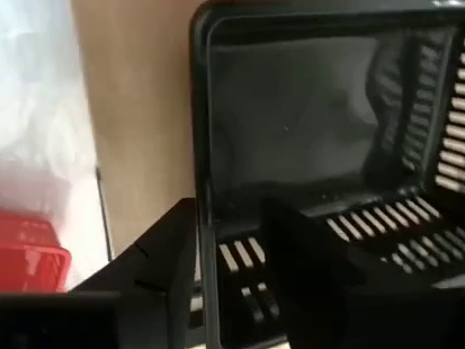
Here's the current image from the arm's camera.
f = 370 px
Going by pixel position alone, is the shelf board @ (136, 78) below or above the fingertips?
above

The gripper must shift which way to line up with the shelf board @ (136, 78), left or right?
left

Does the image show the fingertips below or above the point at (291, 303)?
above

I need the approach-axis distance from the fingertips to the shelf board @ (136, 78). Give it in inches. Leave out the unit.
2

